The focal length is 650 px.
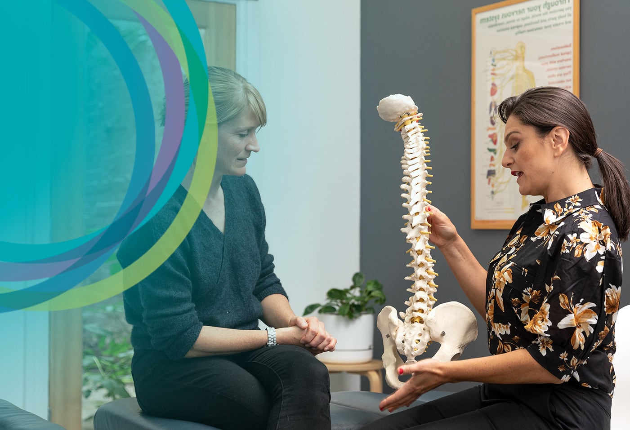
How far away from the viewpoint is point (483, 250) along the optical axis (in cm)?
269

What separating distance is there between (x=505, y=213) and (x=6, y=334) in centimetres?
185

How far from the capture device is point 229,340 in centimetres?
142

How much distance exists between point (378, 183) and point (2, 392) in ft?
6.46

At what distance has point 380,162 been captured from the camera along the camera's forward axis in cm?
317

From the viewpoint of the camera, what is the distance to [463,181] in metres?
2.79

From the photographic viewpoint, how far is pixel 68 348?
1.90 m

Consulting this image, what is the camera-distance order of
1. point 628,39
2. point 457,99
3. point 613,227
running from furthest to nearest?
point 457,99
point 628,39
point 613,227

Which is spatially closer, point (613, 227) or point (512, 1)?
point (613, 227)

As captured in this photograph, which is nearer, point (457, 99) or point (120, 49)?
point (120, 49)

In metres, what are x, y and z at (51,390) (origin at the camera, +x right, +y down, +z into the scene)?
(-0.75, 0.50, 1.84)

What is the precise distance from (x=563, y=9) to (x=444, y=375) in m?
1.70

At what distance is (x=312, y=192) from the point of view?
310 cm

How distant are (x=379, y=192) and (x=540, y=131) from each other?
71.0 inches

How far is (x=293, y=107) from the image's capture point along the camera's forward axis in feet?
9.89

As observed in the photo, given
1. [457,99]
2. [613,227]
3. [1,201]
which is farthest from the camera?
[457,99]

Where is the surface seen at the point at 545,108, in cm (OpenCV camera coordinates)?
(49, -23, 137)

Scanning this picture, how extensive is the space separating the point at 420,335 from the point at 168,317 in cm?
57

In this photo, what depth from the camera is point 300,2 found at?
9.95ft

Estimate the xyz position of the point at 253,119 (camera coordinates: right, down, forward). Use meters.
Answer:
(-0.15, -0.23, 1.53)

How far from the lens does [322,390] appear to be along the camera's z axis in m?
1.36

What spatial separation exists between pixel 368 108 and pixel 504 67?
77 centimetres

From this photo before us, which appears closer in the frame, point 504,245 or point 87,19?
point 504,245
